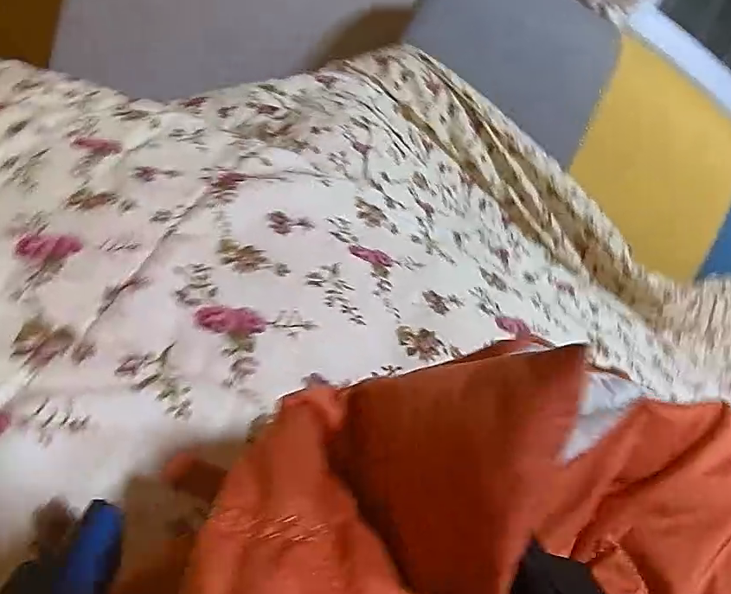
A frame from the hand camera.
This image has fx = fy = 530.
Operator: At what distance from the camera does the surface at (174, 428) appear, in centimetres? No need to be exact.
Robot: roughly 17cm
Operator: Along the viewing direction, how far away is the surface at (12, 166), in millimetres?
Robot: roughly 247mm
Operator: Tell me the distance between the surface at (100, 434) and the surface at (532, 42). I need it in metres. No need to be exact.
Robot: roughly 1.00m
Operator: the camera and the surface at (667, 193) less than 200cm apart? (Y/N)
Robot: Y
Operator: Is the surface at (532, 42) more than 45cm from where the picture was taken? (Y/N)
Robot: Y
